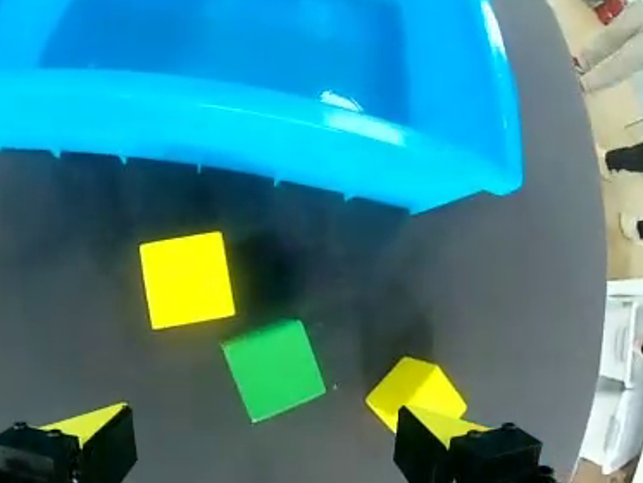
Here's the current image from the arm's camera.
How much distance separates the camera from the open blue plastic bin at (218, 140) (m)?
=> 0.119
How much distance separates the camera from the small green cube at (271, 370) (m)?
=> 0.120
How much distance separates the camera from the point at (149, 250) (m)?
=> 0.114
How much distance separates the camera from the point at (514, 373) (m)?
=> 0.184
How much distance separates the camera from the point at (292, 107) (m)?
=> 0.096
